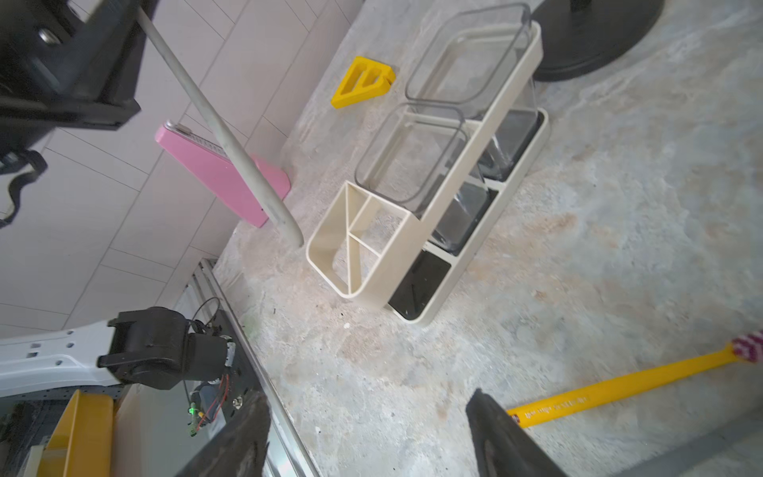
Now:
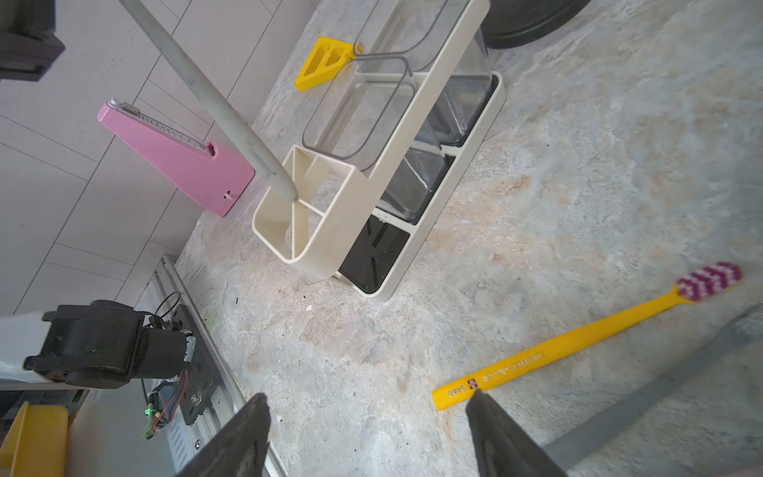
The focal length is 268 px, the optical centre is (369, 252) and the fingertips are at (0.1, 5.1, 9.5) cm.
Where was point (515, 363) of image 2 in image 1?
[559, 403]
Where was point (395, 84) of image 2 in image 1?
[447, 129]
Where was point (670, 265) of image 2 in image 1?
[724, 321]
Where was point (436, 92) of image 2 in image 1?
[487, 138]
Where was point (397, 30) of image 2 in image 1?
[446, 69]
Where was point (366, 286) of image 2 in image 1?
[406, 312]
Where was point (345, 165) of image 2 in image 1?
[400, 209]
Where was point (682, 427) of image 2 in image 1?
out of view
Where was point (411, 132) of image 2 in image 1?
[462, 176]
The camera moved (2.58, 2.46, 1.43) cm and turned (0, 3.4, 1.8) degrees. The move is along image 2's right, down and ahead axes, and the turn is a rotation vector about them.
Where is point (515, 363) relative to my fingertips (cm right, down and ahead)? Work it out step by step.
In image 1: (559, 403)
Lens distortion: small, but non-square pixels can throw off triangulation
Depth ~ 17.9 cm
Right of the camera ~ 9.8 cm
Down from the camera ~ 6.9 cm
From the fingertips = (right, down, depth) - fingertips = (9.8, 6.9, 17.9) - (0.1, 5.1, 9.5) = (9.7, 1.8, 8.4) cm
Between the fingers? no
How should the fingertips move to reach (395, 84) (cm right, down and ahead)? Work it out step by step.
In image 1: (447, 129)
Lens distortion: small
Without the rotation = (447, 129) rotated by (0, -3.4, -1.8) degrees = (426, 129)
Disparity in y = 129 - 84 = 45 px
Pixels from centre = 129 - 252 = -123 px
Depth = (focal length * move down - pixels from centre * move ahead) / disparity = (268 * 2.46 - (-123) * 1.43) / 45 = (659.28 - (-175.89)) / 45 = 835.17 / 45 = 18.6 cm
Right of the camera ~ 1.8 cm
Down from the camera ~ -10.9 cm
From the fingertips = (right, down, depth) - fingertips = (1.8, -10.9, 18.6) - (0.1, 5.1, 9.5) = (1.7, -16.0, 9.1) cm
Between the fingers? no
